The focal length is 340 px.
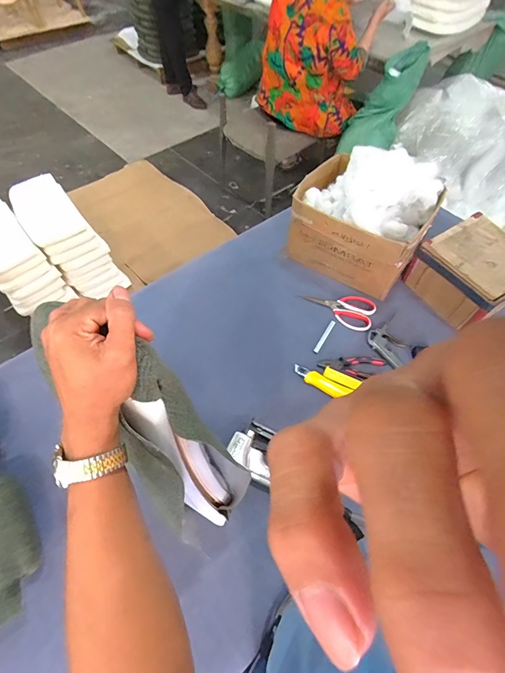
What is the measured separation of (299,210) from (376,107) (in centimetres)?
147.4

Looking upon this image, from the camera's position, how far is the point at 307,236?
880 millimetres

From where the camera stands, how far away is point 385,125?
1.86 metres

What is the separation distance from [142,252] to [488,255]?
5.610 ft

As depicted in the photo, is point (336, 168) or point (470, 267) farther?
point (336, 168)

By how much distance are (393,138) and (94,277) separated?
5.693 ft

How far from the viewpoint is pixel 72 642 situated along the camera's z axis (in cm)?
23.5

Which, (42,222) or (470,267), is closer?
(470,267)

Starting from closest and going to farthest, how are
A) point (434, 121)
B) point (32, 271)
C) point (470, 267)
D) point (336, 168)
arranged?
1. point (470, 267)
2. point (336, 168)
3. point (32, 271)
4. point (434, 121)

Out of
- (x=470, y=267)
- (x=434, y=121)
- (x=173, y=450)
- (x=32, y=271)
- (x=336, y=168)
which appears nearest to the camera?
(x=173, y=450)

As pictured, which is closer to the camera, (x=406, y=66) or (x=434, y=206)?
(x=434, y=206)

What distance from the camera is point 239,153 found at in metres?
2.14

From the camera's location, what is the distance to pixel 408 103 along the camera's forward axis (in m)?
1.87

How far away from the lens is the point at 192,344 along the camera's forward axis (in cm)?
86.1

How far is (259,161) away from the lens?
203.5 centimetres

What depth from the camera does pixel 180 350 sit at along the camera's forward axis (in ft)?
2.82

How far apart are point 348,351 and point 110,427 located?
640 mm

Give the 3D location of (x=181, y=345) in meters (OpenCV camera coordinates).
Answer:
(-0.176, 0.023, 0.859)

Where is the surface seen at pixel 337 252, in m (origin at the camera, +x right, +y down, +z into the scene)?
(0.210, -0.206, 0.847)

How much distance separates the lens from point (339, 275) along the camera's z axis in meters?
0.91

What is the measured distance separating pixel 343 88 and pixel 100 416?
2.24 m

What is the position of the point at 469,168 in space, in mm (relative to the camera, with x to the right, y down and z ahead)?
(1016, -790, 1617)

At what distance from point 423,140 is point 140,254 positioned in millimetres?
1723
